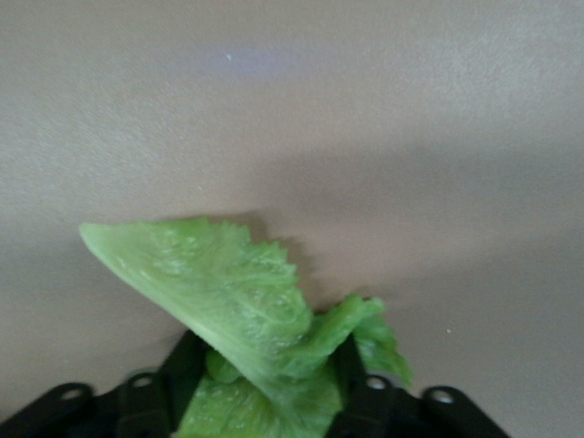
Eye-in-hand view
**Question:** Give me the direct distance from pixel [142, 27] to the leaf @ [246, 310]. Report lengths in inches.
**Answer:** The estimated distance from the leaf @ [246, 310] to pixel [142, 27] is 4.3 in.

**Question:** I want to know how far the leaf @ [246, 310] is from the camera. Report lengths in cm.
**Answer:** The leaf @ [246, 310] has a depth from the camera of 12.6 cm.

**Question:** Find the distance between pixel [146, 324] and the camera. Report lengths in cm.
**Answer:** Pixel [146, 324] has a depth from the camera of 14.7 cm.

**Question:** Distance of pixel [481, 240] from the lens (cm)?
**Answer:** Relative to the camera, pixel [481, 240] sits at a depth of 14.4 cm.

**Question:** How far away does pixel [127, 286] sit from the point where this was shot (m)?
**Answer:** Relative to the camera, pixel [127, 286] sits at a depth of 0.145 m.

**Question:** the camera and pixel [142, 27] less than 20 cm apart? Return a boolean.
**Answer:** true

